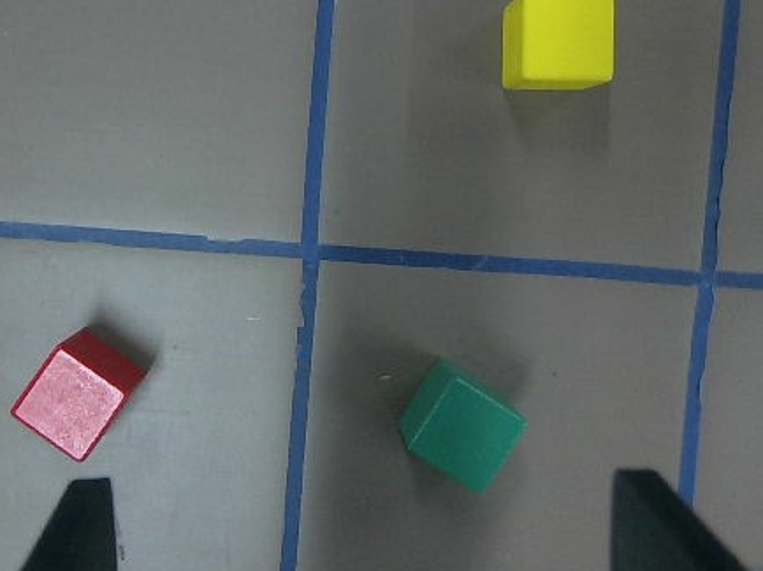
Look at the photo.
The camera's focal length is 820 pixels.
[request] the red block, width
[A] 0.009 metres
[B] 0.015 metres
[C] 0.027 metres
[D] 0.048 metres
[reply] D
